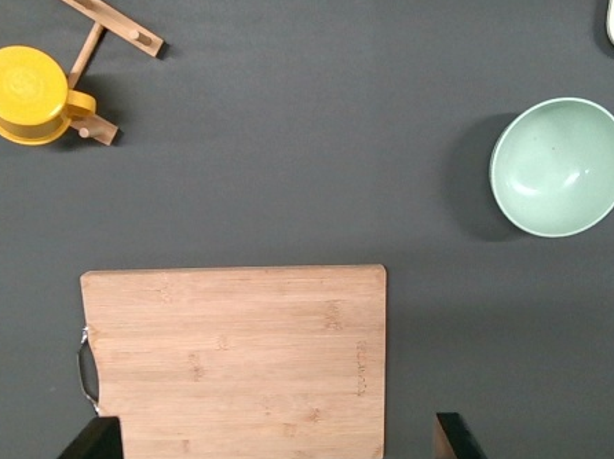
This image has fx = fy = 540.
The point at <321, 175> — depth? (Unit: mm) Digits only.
566
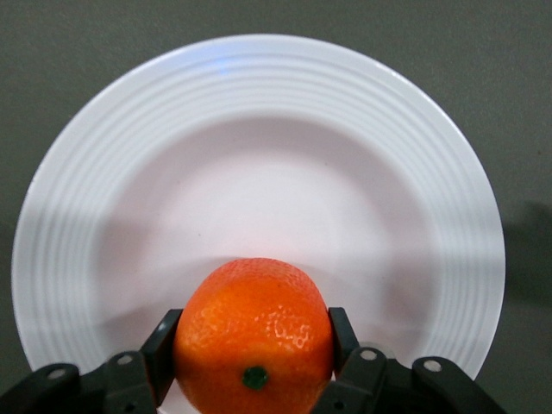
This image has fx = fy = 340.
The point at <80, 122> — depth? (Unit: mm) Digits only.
139
